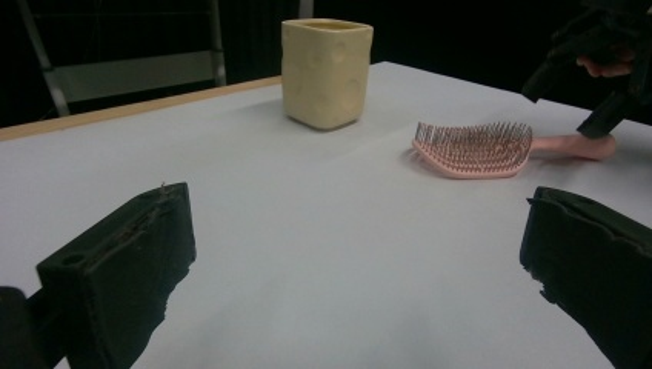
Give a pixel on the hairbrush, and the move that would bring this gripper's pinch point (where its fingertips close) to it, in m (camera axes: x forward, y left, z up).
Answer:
(479, 146), offset (0.224, -0.146, 0.046)

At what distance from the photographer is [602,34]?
0.990 feet

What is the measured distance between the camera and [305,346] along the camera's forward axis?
0.546 feet

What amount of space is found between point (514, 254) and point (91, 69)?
1.765 m

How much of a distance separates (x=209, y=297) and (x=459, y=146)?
0.271m

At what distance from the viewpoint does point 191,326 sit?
0.171 meters

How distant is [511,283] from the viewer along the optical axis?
21.0 cm

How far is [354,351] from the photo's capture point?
0.166 m

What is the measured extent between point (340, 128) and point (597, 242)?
0.348m

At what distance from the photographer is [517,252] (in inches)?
9.09

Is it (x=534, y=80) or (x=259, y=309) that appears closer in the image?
(x=259, y=309)

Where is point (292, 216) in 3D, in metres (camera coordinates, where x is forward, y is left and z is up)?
(0.255, 0.025, -0.024)

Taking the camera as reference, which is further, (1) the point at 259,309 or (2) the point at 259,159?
(2) the point at 259,159

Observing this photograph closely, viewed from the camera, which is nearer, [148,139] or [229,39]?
[148,139]

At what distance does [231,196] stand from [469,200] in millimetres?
202

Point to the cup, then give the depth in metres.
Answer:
[328,73], 0.349 metres

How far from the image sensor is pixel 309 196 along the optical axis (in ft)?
0.914

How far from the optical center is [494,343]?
17.4 centimetres

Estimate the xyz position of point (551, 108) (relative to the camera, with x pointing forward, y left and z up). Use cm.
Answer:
(51.8, -35.2, 12.0)
